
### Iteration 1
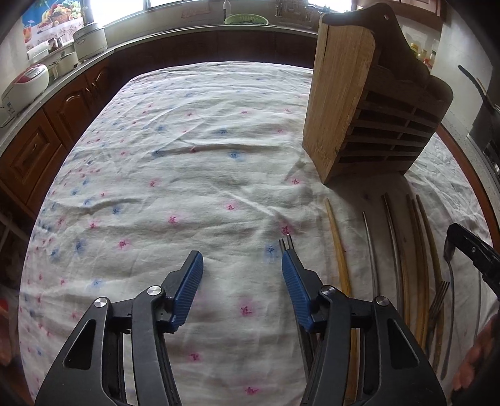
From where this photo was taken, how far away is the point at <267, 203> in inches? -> Depth: 6.0 inches.
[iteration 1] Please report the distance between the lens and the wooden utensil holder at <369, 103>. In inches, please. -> Estimated at 3.7 inches.

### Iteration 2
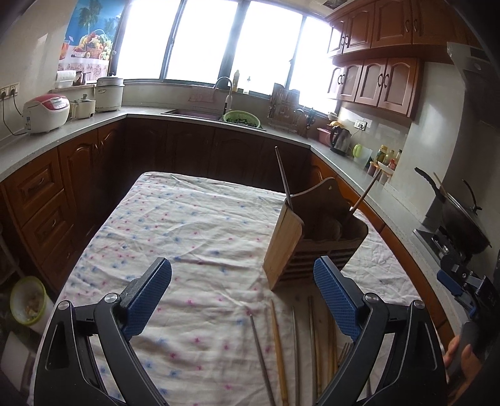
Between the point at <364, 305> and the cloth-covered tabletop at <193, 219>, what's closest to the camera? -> The point at <364, 305> is closest.
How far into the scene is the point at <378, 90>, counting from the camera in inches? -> I'd say 34.5 inches.
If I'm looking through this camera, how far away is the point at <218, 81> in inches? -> It's 60.3 inches away.

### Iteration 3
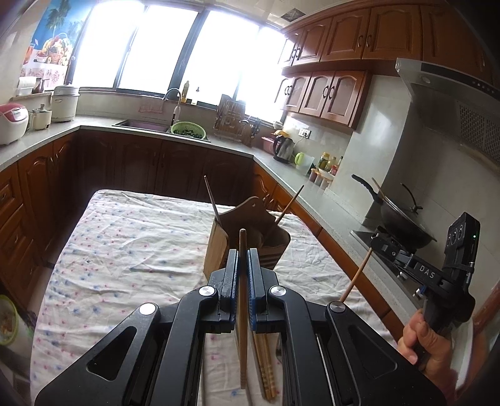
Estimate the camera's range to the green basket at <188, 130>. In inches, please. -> Its depth is about 61.5 inches.
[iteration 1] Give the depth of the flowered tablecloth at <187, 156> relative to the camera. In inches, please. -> Somewhere near 7.1 inches.
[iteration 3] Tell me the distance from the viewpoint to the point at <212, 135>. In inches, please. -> Maybe 69.3 inches.
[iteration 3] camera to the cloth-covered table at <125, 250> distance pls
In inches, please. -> Around 14.4 inches.
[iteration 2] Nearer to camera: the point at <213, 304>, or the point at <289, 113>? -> I'd say the point at <213, 304>.
